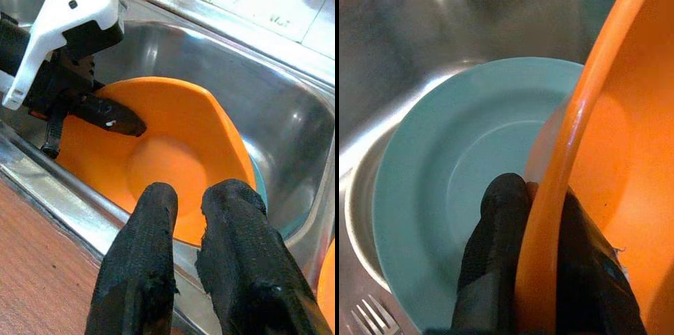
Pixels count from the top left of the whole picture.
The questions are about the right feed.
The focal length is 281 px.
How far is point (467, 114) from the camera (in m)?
0.228
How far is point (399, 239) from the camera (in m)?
0.176
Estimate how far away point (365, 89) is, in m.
0.297
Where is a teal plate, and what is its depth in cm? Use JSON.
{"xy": [439, 175], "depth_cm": 20.7}
